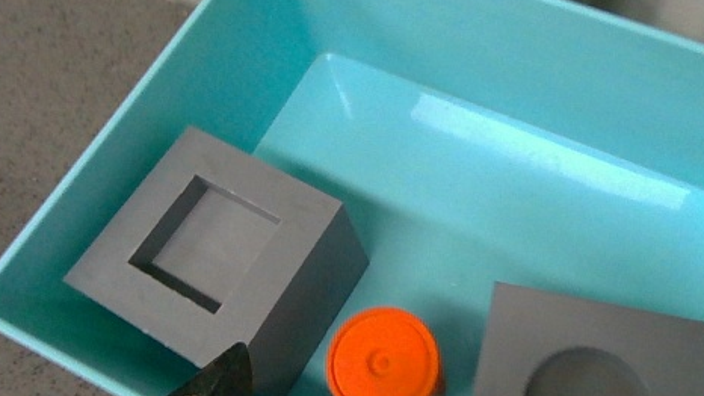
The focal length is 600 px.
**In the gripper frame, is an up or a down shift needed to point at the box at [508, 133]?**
Down.

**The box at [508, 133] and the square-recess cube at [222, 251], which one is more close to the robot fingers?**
The square-recess cube.

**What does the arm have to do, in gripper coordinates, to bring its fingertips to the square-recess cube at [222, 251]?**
10.7 cm left, then 7.9 cm down, then 15.7 cm forward.

